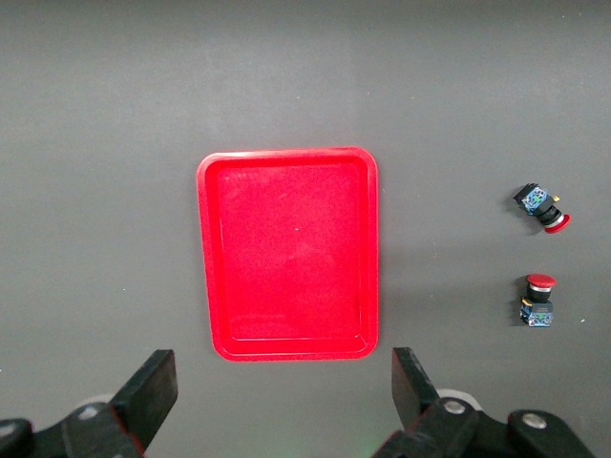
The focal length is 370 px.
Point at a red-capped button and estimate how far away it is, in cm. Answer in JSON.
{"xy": [539, 281], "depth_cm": 56.9}
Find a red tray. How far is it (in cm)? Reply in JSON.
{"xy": [289, 215], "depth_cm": 57.9}
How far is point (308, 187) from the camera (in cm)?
57.0
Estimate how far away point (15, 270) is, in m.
0.61
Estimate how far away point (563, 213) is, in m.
0.57
